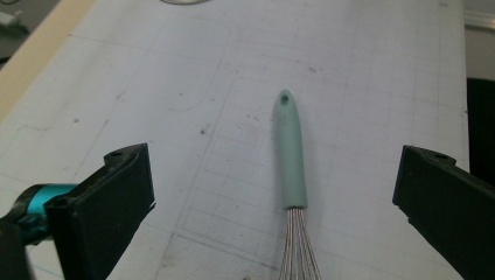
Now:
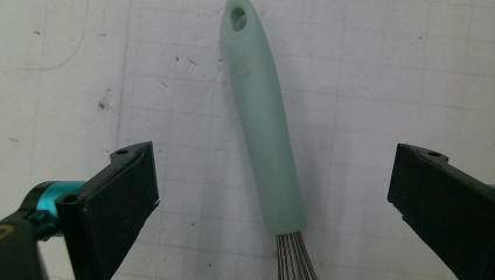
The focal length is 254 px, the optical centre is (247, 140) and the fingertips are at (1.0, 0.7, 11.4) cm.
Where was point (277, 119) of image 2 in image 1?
[297, 147]
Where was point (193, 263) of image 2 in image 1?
[231, 231]
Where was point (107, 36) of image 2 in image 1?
[215, 100]
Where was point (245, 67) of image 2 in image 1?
[285, 120]
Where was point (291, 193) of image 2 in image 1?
[299, 184]
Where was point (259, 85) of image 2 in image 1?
[290, 130]
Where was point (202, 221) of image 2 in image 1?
[243, 205]
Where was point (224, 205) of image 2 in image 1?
[258, 198]
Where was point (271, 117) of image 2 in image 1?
[294, 145]
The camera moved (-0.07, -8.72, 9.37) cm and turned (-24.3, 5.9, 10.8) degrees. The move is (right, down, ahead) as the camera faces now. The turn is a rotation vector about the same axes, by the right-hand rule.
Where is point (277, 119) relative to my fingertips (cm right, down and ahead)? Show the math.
In image 1: (297, 147)
Lens distortion: small
Corrected for the turn = (297, 147) rotated by (24.3, -5.9, -10.8) degrees = (263, 27)
Shift in y = 27 - 119 = -92 px
Pixels from centre = 27 - 140 = -113 px
Depth = (focal length * move down - pixels from centre * move ahead) / shift = (254 * (-8.72) - (-113) * 9.37) / (-92) = (-2214.88 - (-1058.81)) / (-92) = -1156.07 / (-92) = 12.6 cm
Right of the camera = (x - centre x) * depth / focal length = (277 - 247) * 12.6 / 254 = 1.5 cm
Down from the camera = (y - centre y) * depth / focal length = (119 - 140) * 12.6 / 254 = -1.0 cm
Offset = (right, down, depth) - fingertips = (1.5, -1.0, 12.6) - (1.0, 0.7, 11.4) = (0.5, -1.7, 1.2) cm
If I closed now, would that point be between the fingertips? no
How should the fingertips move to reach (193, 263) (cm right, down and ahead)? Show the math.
In image 1: (231, 231)
Lens distortion: small
Corrected for the turn = (231, 231) rotated by (24.3, -5.9, -10.8) degrees = (213, 124)
Shift in y = 124 - 263 = -139 px
Pixels from centre = 124 - 140 = -16 px
Depth = (focal length * move down - pixels from centre * move ahead) / shift = (254 * (-8.72) - (-16) * 9.37) / (-139) = (-2214.88 - (-149.92)) / (-139) = -2064.96 / (-139) = 14.9 cm
Right of the camera = (x - centre x) * depth / focal length = (193 - 247) * 14.9 / 254 = -3.2 cm
Down from the camera = (y - centre y) * depth / focal length = (263 - 140) * 14.9 / 254 = 7.2 cm
Offset = (right, down, depth) - fingertips = (-3.2, 7.2, 14.9) - (1.0, 0.7, 11.4) = (-4.2, 6.5, 3.5) cm
If I closed now, would that point be between the fingertips? no
